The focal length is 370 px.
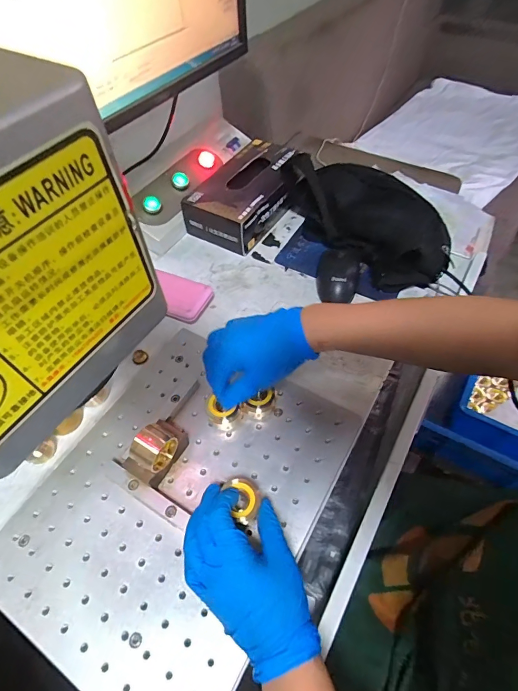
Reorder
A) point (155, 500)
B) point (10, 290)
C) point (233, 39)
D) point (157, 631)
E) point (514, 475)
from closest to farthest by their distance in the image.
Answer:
point (10, 290), point (157, 631), point (155, 500), point (233, 39), point (514, 475)

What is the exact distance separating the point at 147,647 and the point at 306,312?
0.327 meters

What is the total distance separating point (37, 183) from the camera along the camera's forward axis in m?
0.098

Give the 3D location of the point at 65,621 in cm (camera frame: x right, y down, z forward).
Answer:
(-17.3, 24.8, 33.6)

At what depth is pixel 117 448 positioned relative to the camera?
425 mm

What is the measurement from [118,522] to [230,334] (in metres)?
0.223

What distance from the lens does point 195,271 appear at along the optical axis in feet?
1.963

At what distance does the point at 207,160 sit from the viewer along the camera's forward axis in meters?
0.675

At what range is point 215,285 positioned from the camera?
1.895 feet

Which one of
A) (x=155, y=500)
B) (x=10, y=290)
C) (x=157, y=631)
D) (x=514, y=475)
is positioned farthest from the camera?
(x=514, y=475)

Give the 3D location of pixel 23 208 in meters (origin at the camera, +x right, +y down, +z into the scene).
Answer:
(-0.061, -0.036, 0.098)

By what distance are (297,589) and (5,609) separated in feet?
0.895

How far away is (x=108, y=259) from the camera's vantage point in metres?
0.130

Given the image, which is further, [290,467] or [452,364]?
[290,467]

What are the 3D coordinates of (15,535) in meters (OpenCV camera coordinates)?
(-0.247, 0.192, 0.378)

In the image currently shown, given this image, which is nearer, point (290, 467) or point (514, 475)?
point (290, 467)

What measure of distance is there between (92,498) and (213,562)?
169 millimetres

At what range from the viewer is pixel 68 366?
5.27 inches

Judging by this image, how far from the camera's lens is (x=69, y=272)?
0.118m

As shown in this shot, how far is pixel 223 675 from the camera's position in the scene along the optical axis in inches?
12.19

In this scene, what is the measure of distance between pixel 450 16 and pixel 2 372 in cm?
225.3

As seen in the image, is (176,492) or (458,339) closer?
(458,339)

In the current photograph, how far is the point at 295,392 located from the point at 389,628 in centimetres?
29.3
